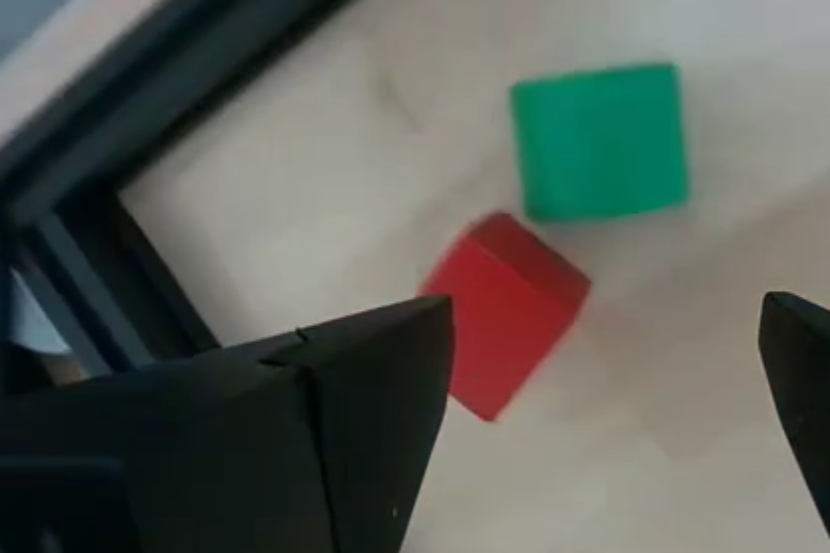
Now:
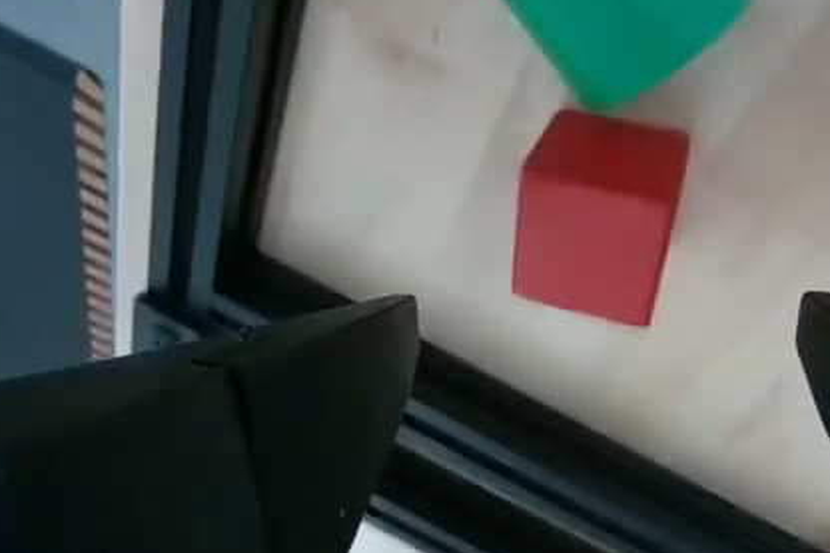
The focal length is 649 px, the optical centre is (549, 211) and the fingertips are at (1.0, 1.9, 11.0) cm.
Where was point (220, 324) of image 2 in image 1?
[28, 246]
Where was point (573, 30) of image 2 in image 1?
[556, 150]
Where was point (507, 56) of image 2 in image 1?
[479, 145]
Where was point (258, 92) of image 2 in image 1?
[230, 71]
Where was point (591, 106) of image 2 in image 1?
[531, 216]
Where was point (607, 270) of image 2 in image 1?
[488, 354]
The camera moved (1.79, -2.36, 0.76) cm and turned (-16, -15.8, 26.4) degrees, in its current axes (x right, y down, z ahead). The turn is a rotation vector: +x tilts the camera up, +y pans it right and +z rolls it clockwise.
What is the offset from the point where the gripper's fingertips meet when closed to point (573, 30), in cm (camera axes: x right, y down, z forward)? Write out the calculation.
In image 1: (556, 150)
Lens distortion: small
Without the rotation = (556, 150) rotated by (16, 15.8, -26.4) degrees = (665, -83)
Parallax in y = -83 − 30 = -113 px
Pixels from centre = -83 − 211 = -294 px
Depth = (focal length × move down − pixels from centre × move ahead) ÷ parallax = (649 × (-2.36) − (-294) × 0.76) ÷ (-113) = (-1531.64 − (-223.44)) ÷ (-113) = -1308.2 ÷ (-113) = 11.6 cm
Right of the camera = (x − centre x) × depth ÷ focal length = (573 − 549) × 11.6 ÷ 649 = 0.4 cm
Down from the camera = (y − centre y) × depth ÷ focal length = (30 − 211) × 11.6 ÷ 649 = -3.2 cm
Offset = (right, down, depth) − fingertips = (0.4, -3.2, 11.6) − (1.0, 1.9, 11.0) = (-0.6, -5.1, 0.6) cm
Would the fingertips close on that exact spot? no
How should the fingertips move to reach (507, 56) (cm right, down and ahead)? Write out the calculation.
In image 1: (479, 145)
Lens distortion: small
Without the rotation = (479, 145) rotated by (16, 15.8, -26.4) degrees = (588, -44)
Parallax in y = -44 − 56 = -100 px
Pixels from centre = -44 − 211 = -255 px
Depth = (focal length × move down − pixels from centre × move ahead) ÷ parallax = (649 × (-2.36) − (-255) × 0.76) ÷ (-100) = (-1531.64 − (-193.8)) ÷ (-100) = -1337.84 ÷ (-100) = 13.4 cm
Right of the camera = (x − centre x) × depth ÷ focal length = (507 − 549) × 13.4 ÷ 649 = -0.9 cm
Down from the camera = (y − centre y) × depth ÷ focal length = (56 − 211) × 13.4 ÷ 649 = -3.2 cm
Offset = (right, down, depth) − fingertips = (-0.9, -3.2, 13.4) − (1.0, 1.9, 11.0) = (-1.9, -5.1, 2.4) cm
Would the fingertips close on that exact spot? no
